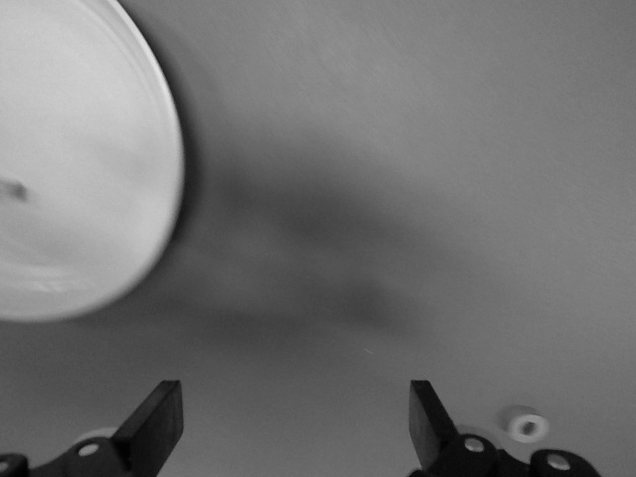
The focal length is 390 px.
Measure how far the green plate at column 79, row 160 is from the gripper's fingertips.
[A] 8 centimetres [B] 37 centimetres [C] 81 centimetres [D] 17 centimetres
[D]

